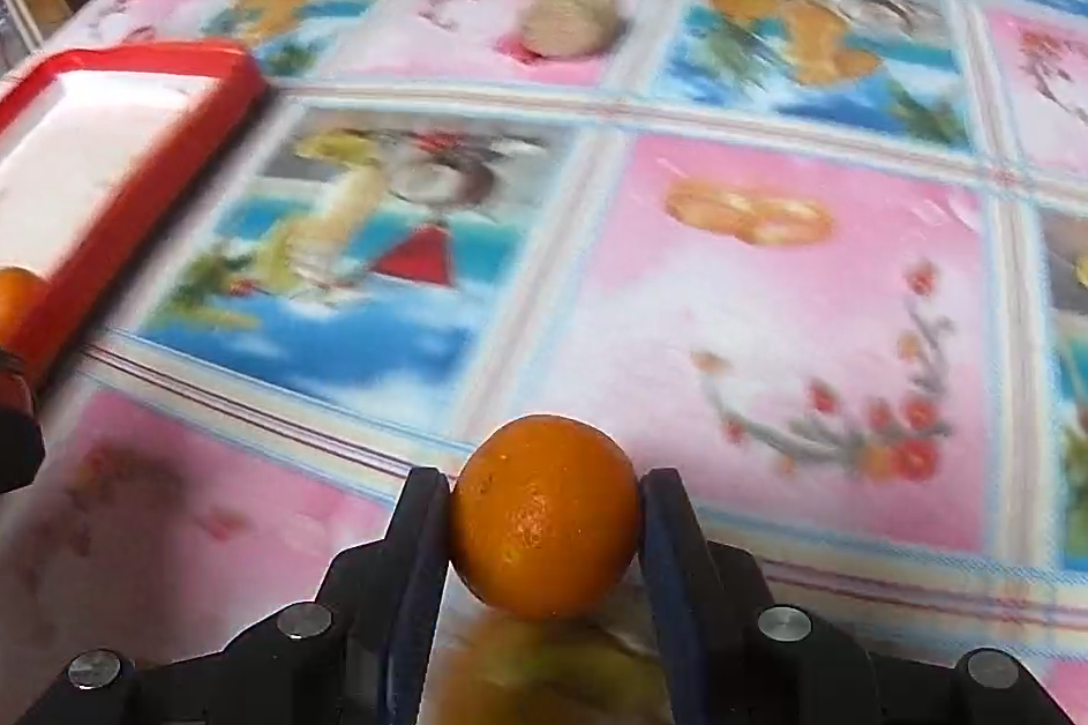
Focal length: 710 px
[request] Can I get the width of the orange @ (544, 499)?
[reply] roughly 1.2 inches
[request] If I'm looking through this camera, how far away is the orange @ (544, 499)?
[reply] roughly 4.1 inches
